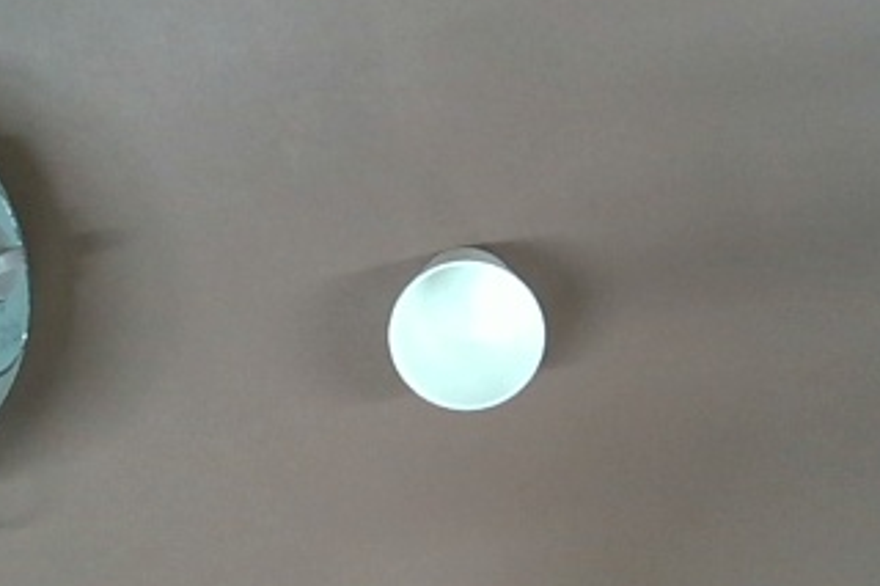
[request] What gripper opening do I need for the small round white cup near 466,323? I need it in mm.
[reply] ~75 millimetres.
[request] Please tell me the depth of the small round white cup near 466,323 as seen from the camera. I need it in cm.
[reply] ~52.4 centimetres.
